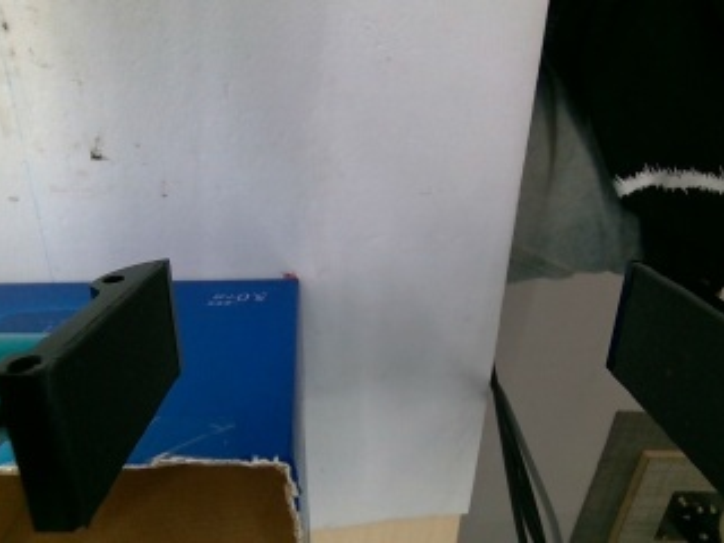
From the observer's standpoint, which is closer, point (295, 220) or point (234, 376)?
point (234, 376)

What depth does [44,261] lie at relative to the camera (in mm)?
300

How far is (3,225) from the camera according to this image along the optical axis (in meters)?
0.290

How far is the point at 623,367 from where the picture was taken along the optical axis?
0.099 metres

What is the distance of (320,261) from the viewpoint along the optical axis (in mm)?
321

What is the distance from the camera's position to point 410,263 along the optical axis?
0.328m

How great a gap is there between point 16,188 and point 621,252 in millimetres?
471

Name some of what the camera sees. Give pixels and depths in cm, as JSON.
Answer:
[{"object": "box", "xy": [236, 365], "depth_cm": 22.6}]

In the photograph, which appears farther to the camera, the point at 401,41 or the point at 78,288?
the point at 78,288

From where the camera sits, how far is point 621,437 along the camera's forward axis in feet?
4.146

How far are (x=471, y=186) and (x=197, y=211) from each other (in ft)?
0.565

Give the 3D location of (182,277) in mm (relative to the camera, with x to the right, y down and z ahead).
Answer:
(-117, 4, 314)

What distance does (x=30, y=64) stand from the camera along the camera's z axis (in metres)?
0.259

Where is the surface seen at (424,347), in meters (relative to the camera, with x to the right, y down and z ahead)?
(0.045, 0.055, 0.355)

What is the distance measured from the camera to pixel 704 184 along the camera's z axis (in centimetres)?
36.2

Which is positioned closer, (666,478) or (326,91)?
(326,91)

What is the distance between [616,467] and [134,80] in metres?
1.446

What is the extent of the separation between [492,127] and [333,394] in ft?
0.701
